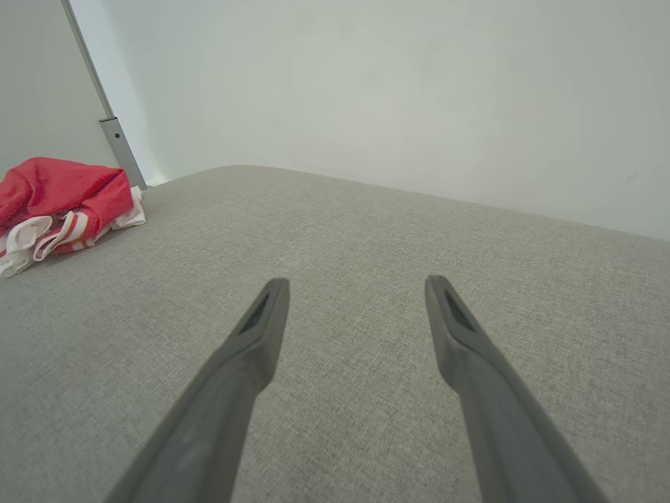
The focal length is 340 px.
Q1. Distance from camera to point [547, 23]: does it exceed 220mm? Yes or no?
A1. Yes

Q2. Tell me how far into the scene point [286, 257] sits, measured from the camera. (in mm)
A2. I'd say 270mm.

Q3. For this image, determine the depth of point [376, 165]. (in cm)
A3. The camera is 59.6cm from point [376, 165].

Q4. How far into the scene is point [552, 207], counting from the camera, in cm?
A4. Somewhere near 43.8cm.

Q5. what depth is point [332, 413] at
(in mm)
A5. Approximately 151mm.

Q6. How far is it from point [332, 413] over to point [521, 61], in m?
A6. 0.452m or so.

